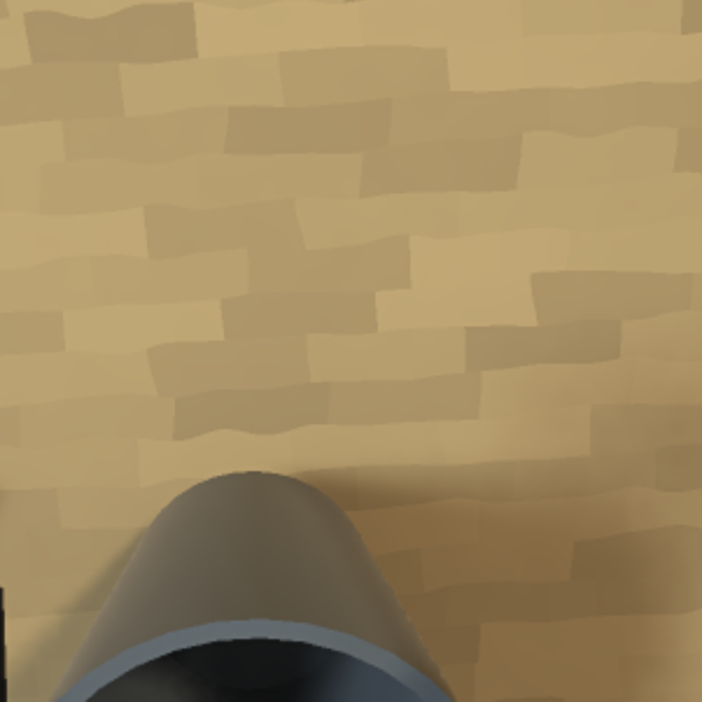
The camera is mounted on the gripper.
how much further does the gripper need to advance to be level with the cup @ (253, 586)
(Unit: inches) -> About 2.5 in along the axis.
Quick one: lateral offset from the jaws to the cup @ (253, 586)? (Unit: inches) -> Close to 0.6 in to the left.
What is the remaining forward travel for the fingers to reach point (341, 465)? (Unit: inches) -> Point (341, 465): 5.3 in.
